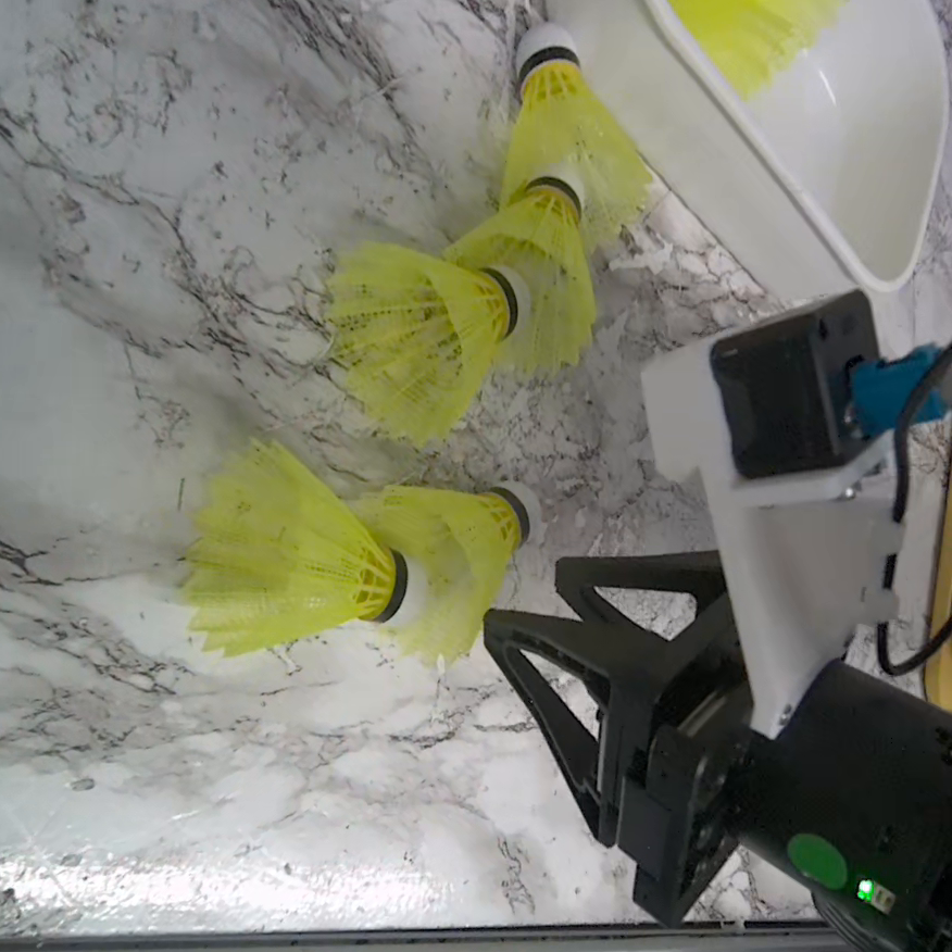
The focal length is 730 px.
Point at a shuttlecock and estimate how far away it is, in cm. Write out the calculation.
Location: (572, 143)
Edges: (503, 175), (610, 113)
Size in the image = √((610 − 503)² + (175 − 113)²) = 124 px
Actual size ≈ 5.1 cm
Distance = focal length × actual size ÷ size in the image = 730 × 5.1 ÷ 124 = 30.0 cm
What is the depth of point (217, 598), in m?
0.24
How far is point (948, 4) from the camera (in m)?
0.54
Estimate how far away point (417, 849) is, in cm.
30.1
